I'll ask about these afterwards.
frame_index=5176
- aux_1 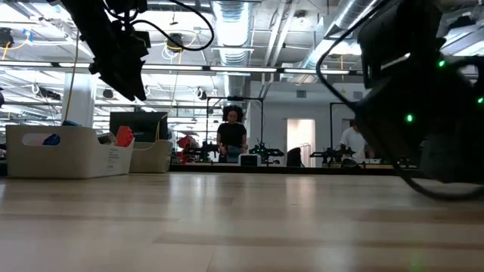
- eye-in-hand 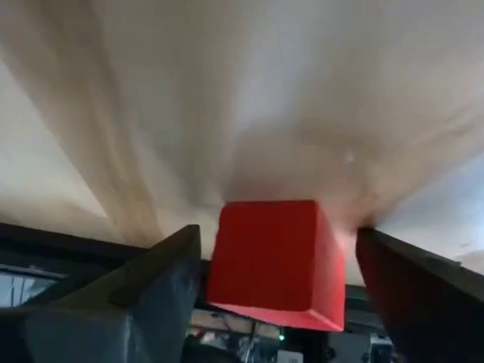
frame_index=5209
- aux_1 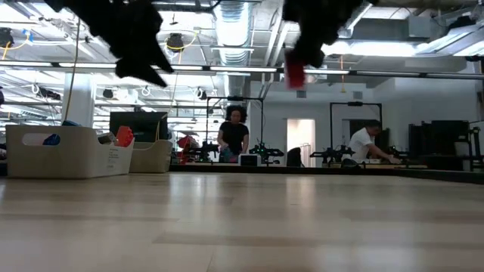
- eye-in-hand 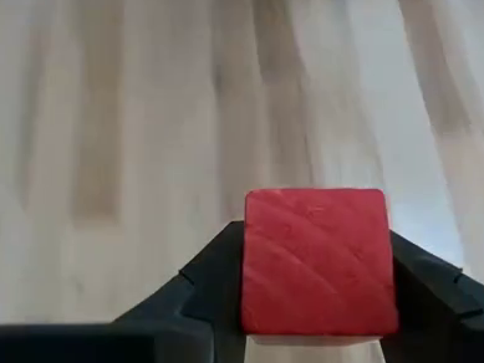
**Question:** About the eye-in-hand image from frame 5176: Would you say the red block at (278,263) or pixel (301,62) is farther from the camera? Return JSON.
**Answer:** {"answer": "red block at (278,263)"}

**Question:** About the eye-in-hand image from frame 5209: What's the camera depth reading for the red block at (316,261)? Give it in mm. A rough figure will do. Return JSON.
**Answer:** {"answer_mm": 81}

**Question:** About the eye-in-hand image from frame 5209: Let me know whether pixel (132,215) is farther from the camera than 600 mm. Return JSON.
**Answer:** {"answer": false}

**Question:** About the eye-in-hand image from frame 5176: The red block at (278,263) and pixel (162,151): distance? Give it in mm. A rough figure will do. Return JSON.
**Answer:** {"answer_mm": 42}

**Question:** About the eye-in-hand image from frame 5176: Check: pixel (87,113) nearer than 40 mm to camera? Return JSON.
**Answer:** {"answer": false}

